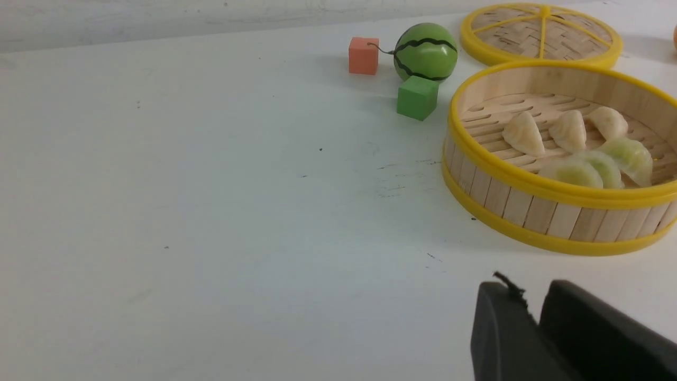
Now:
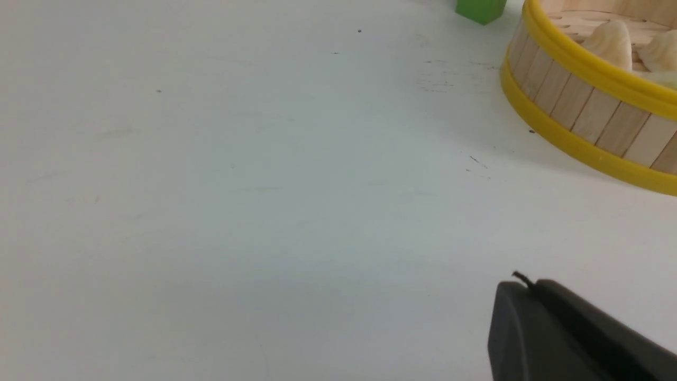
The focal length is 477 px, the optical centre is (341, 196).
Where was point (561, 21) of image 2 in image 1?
[483, 112]
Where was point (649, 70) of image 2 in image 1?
[560, 146]
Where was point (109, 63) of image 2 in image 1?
[120, 228]
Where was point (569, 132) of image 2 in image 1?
[501, 219]
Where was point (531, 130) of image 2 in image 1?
[472, 217]
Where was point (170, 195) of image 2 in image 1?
[195, 344]
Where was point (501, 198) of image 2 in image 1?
[456, 289]
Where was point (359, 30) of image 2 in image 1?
[320, 148]
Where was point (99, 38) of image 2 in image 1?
[107, 204]
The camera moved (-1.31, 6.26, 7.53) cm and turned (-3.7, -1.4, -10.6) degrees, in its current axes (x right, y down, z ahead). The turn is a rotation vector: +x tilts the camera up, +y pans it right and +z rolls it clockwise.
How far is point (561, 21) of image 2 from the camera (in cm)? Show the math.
Match in image 1: (483, 112)
Lens distortion: small
Corrected for the turn = (483, 112) rotated by (3.7, 1.4, 10.6) degrees = (514, 109)
Parallax in y = 109 - 21 = 88 px
Pixels from centre = 109 - 196 = -87 px
Depth = (focal length × move down - pixels from centre × move ahead) / parallax = (477 × 6.26 - (-87) × 7.53) / 88 = (2986.02 - (-655.11)) / 88 = 3641.13 / 88 = 41.4 cm
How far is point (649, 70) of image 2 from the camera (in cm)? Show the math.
Match in image 1: (560, 146)
Lens distortion: small
Corrected for the turn = (560, 146) rotated by (3.7, 1.4, 10.6) degrees = (584, 157)
Parallax in y = 157 - 70 = 87 px
Pixels from centre = 157 - 196 = -39 px
Depth = (focal length × move down - pixels from centre × move ahead) / parallax = (477 × 6.26 - (-39) × 7.53) / 87 = (2986.02 - (-293.67)) / 87 = 3279.69 / 87 = 37.7 cm
